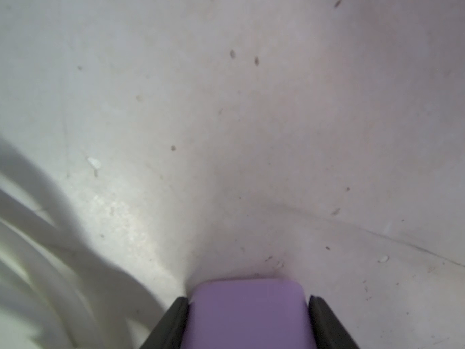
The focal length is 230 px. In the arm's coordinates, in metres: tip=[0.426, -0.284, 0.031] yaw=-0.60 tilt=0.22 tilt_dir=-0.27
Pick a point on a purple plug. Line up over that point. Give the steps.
Purple plug: at (248, 336)
Spot straight below the gripper: (252, 310)
Gap right in the image ≈ -0.005 m
Gap up in the image ≈ 0.009 m (measured parallel to the ground, though from here the point appears below the landing spot)
Image right, in the arm's axes = (cos(yaw), sin(yaw)) = (cos(-0.60), sin(-0.60)) = (0.825, -0.565)
Image up, in the arm's axes = (-sin(yaw), cos(yaw)) = (0.565, 0.825)
Move = gap right × image right + gap up × image up = -0.005 × (0.825, -0.565) + 0.009 × (0.565, 0.825) = (0.001, 0.010) m
Target = tip + move = (0.426, -0.284) + (0.001, 0.010) = (0.427, -0.274) m
Length of the move = √(0.001² + 0.010²) = 0.010 m
Lined up already (within 0.02 m)? 0.010 < 0.02, so yes
